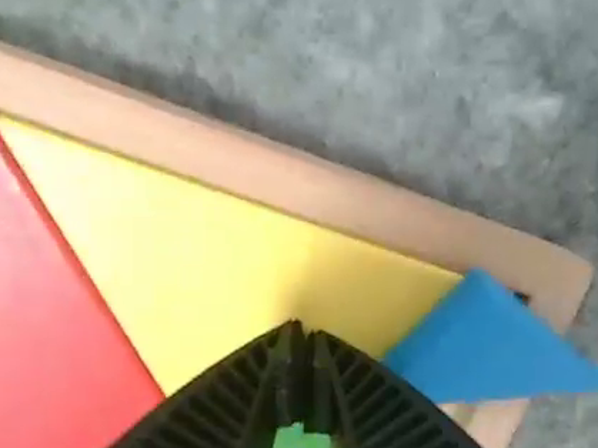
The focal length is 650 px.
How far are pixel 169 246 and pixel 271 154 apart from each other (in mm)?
25

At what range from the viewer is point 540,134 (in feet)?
0.396

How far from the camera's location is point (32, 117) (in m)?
0.114

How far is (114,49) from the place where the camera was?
4.71 inches

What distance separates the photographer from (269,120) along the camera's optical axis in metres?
0.122

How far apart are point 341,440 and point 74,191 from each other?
6.3 centimetres

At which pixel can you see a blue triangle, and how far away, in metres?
[490, 344], 0.114 metres

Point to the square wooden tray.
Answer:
[240,154]

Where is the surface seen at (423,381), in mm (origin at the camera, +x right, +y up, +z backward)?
(23, -29, -117)

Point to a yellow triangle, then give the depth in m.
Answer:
(210, 257), 0.120 m

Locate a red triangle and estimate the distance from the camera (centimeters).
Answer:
(17, 360), 12.6 centimeters

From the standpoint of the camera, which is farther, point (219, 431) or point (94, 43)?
point (94, 43)

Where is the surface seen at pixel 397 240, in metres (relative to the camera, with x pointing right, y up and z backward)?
(0.018, -0.003, -0.118)

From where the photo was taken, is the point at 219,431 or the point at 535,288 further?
the point at 535,288

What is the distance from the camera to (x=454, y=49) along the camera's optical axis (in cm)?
11.7

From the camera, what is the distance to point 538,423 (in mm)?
139

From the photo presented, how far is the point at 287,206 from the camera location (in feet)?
0.384

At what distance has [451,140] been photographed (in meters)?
0.122

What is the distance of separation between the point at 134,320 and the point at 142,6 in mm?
57
